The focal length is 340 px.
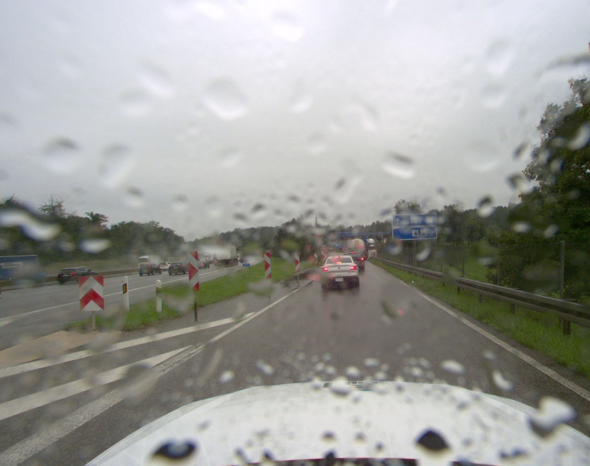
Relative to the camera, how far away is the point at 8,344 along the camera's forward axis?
279 inches

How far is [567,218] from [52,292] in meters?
11.9

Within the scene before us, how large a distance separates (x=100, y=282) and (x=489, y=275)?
1059 cm

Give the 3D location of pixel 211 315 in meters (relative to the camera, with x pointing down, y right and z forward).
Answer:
(2.10, -2.06, 8.90)

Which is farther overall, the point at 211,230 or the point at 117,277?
the point at 211,230

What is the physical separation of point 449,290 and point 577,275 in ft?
15.4

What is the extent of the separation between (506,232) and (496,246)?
1288mm

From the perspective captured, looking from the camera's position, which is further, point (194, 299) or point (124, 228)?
point (194, 299)

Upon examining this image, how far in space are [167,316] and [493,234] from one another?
9.23 meters

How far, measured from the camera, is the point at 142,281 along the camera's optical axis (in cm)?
825

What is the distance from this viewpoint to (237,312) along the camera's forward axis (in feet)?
31.3

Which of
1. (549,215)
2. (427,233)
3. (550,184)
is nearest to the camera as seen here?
(549,215)

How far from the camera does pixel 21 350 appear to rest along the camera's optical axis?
6495 mm

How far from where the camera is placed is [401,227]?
3279 cm

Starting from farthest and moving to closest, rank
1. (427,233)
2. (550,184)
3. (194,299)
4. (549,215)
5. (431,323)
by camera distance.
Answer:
(427,233)
(194,299)
(550,184)
(549,215)
(431,323)

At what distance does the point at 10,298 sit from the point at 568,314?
997 cm

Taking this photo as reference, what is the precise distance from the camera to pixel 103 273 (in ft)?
26.5

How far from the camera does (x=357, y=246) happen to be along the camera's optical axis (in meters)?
49.0

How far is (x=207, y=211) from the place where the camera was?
9.14 meters

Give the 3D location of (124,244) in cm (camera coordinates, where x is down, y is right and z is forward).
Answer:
(30, -373, 825)

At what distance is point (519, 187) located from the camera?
31.5 feet

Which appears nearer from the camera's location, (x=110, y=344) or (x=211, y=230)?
(x=110, y=344)

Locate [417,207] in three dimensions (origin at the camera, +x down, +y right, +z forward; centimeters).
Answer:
(-400, 1978, 5167)
